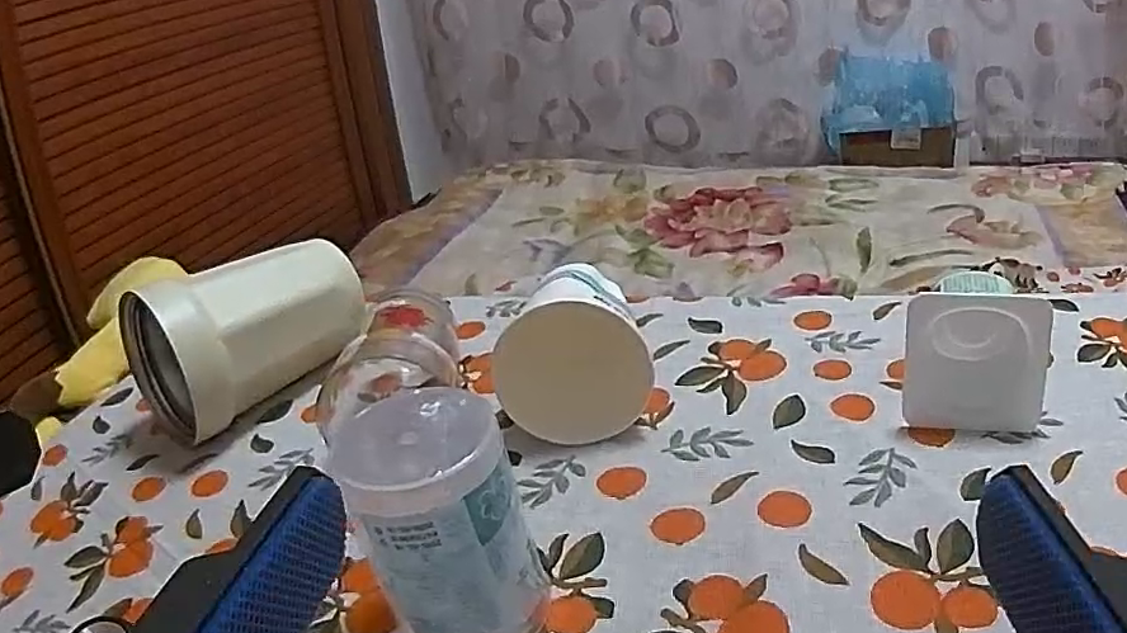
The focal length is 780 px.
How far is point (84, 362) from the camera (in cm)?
56.6
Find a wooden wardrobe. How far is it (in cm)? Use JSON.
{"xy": [13, 1], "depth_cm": 66.9}
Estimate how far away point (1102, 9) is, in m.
1.799
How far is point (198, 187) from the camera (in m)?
1.032
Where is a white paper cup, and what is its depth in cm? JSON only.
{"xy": [570, 363], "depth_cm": 33.6}
